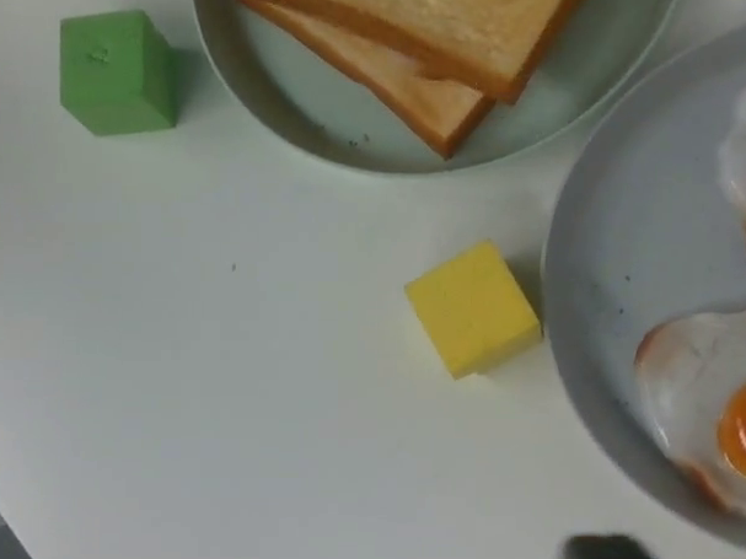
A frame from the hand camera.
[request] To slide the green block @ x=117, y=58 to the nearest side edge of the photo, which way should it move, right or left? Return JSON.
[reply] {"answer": "left"}
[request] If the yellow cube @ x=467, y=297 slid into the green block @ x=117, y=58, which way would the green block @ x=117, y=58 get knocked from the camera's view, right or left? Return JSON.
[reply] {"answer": "left"}
